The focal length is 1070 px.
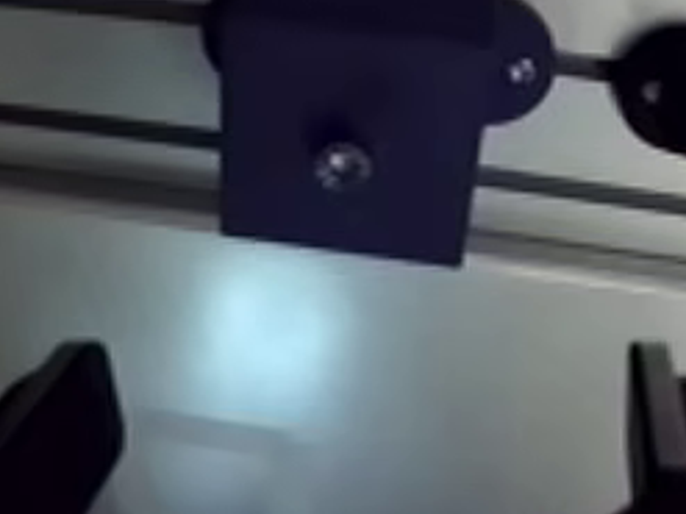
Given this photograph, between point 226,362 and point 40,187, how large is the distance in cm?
10.6

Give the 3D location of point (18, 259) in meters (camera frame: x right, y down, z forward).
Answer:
(-0.135, 0.001, 0.425)

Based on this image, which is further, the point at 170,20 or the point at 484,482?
the point at 484,482

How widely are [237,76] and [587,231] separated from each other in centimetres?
16.0

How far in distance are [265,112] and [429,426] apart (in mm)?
199

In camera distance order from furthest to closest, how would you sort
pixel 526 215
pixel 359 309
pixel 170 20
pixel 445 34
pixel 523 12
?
pixel 359 309 > pixel 526 215 > pixel 170 20 > pixel 523 12 > pixel 445 34

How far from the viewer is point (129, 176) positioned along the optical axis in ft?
1.337

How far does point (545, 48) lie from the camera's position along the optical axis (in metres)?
0.340

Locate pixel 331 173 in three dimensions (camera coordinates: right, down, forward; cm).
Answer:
(-0.3, -2.3, 29.8)

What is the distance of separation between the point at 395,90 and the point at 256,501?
0.890 feet

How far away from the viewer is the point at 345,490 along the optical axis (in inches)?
19.05

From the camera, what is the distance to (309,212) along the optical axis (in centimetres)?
31.6

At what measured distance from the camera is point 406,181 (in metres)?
0.304

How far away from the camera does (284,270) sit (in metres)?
0.408

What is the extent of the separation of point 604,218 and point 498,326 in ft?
0.198

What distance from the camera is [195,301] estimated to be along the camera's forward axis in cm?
42.4

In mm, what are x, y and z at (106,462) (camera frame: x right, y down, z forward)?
(-40, 34, 174)

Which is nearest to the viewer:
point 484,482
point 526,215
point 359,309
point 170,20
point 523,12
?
point 523,12

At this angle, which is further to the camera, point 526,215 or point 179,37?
point 526,215

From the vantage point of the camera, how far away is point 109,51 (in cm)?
37.4

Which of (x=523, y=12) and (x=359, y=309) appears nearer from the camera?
(x=523, y=12)

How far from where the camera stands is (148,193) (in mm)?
406

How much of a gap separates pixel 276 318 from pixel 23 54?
5.62 inches
